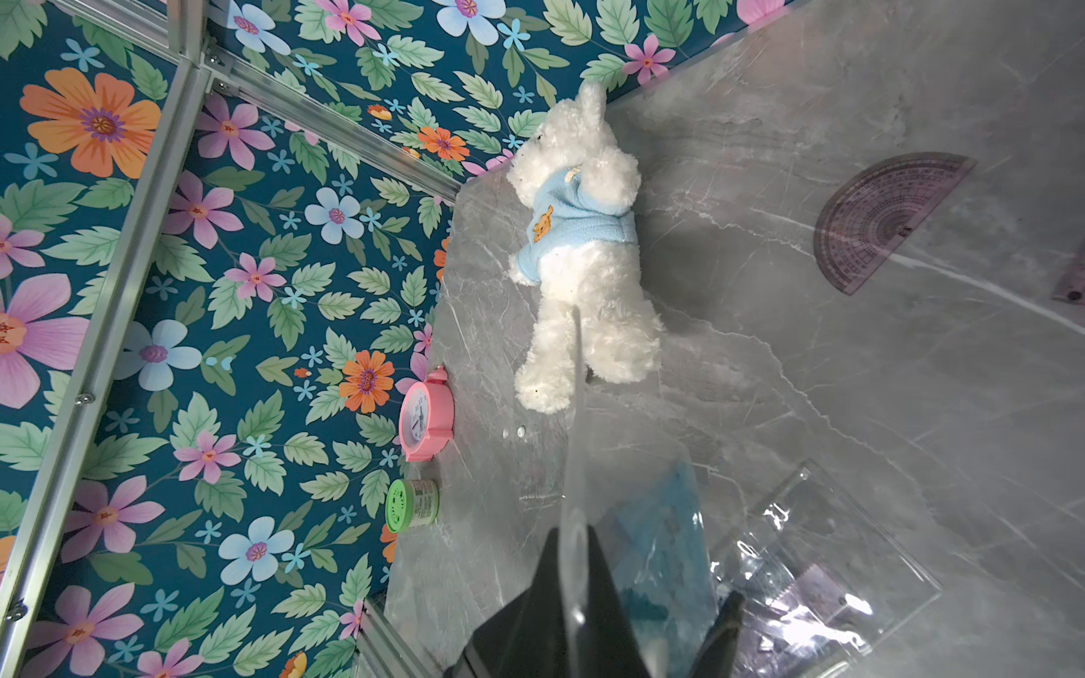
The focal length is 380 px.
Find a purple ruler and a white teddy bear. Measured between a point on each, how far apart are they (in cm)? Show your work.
Purple ruler: pixel (883, 203), depth ≈ 26.6 cm
White teddy bear: pixel (585, 248), depth ≈ 34.1 cm
Gap in the image plane ≈ 20.3 cm
Depth gap = 34.1 - 26.6 = 7.5 cm
Straight-line distance = sqrt(gap in the image plane^2 + depth gap^2) = sqrt(20.3^2 + 7.5^2) = 21.6 cm
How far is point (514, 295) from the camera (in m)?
0.549
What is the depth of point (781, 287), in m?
0.302
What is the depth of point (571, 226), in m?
0.348
